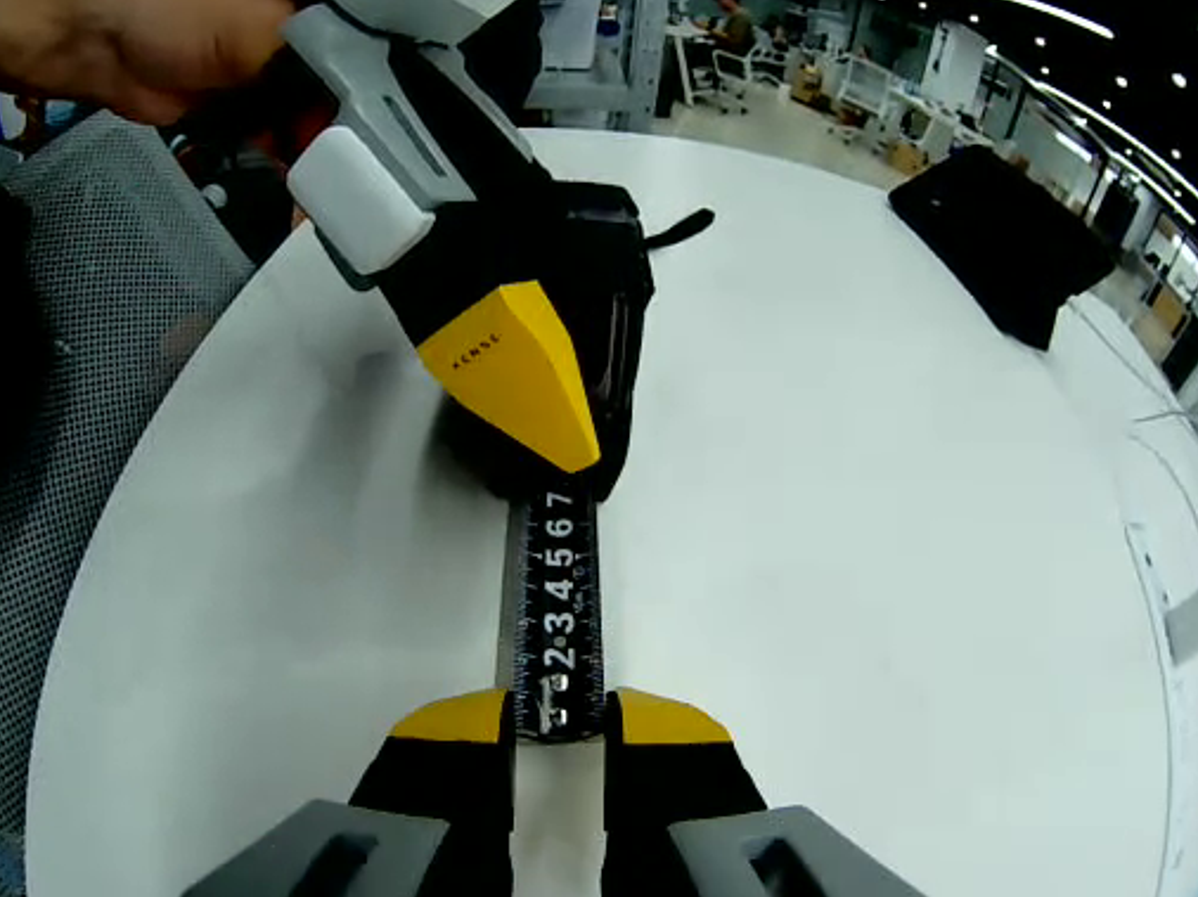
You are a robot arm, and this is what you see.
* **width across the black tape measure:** 2.2cm
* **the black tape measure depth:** 12.9cm
